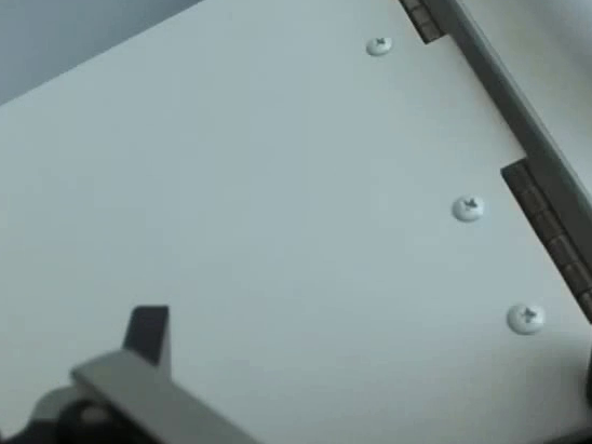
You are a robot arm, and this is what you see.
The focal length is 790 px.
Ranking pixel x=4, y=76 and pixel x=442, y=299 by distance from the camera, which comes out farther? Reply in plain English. Pixel x=4, y=76 is the more distant one.
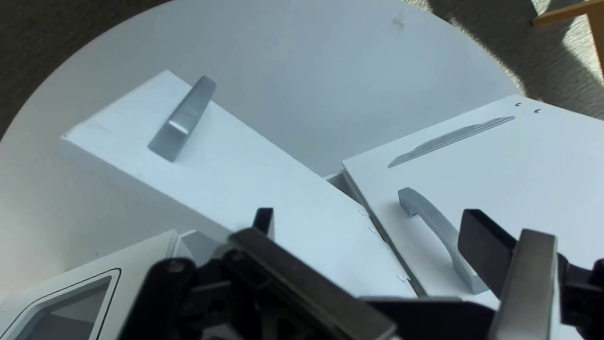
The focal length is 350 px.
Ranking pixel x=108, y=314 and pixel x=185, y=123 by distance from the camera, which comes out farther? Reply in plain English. Pixel x=108, y=314 is the more distant one.
